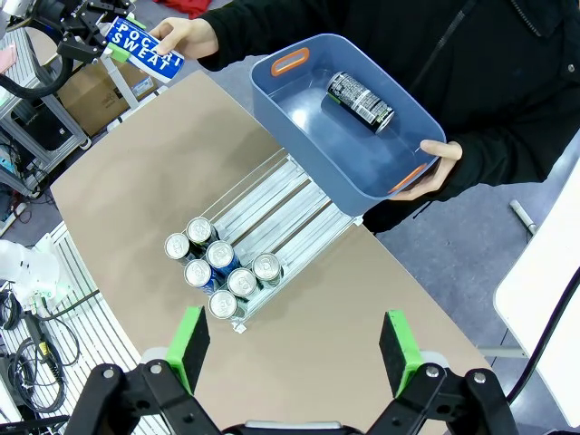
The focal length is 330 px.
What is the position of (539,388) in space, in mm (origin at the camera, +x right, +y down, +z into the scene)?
(1532, 986, 1380)

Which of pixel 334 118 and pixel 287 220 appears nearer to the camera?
pixel 334 118

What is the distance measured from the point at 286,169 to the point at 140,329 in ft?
1.71

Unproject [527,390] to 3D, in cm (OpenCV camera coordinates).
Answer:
(142.5, 97.3, 138.5)

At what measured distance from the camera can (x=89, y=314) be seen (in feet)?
2.69

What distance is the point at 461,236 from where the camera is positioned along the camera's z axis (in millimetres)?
1713

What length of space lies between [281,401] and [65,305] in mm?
716

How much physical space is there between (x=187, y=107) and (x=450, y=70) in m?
0.70

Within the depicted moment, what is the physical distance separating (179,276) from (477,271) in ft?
5.36

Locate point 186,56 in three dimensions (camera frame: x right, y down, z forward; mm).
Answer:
(-176, -292, 488)

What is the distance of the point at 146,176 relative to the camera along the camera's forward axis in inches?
31.58

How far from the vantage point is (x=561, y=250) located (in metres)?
0.73

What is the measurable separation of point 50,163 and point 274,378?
1.90 meters

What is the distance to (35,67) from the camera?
1.19 m

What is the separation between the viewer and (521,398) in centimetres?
137.4

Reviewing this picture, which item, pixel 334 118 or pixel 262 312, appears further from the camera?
pixel 262 312

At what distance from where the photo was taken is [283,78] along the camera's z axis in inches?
20.61

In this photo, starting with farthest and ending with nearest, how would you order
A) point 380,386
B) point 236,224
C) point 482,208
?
point 482,208 → point 236,224 → point 380,386

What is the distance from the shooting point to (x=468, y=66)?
0.47 metres

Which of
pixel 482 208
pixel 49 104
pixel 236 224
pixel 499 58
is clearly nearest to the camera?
pixel 499 58

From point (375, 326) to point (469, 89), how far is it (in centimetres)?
52.5

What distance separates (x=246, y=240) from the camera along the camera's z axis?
73.8cm

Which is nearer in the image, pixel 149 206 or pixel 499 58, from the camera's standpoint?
pixel 499 58
